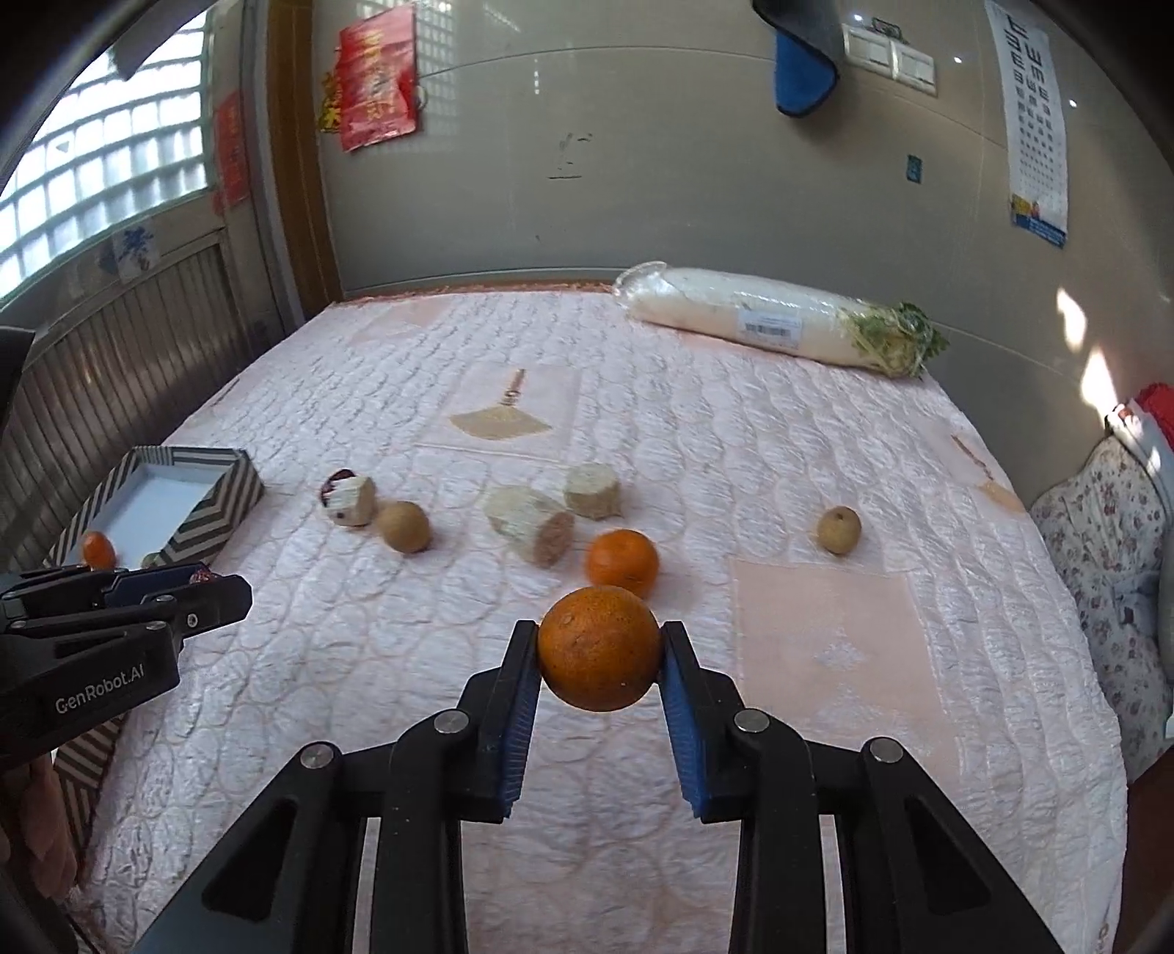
Query: Sorting objects by depth in ascending order, with depth measured from the camera, which comes last, the small tan fruit seen at (837,531) or the orange seen at (601,650)?
Result: the small tan fruit
Query: From the camera's perspective, is 'to the right of the small tan fruit seen at (837,531)' a wrong description of where the orange seen at (601,650) is?
Result: yes
Query: To make the small tan fruit seen at (837,531) as far from the camera as the orange seen at (601,650), which way would the small tan fruit seen at (837,531) need to move, toward the camera or away from the camera?
Result: toward the camera
Query: A crop window is centered on the small tan fruit seen at (837,531). To re-center it on the orange seen at (601,650), which way should it slide, right or left?
Result: left
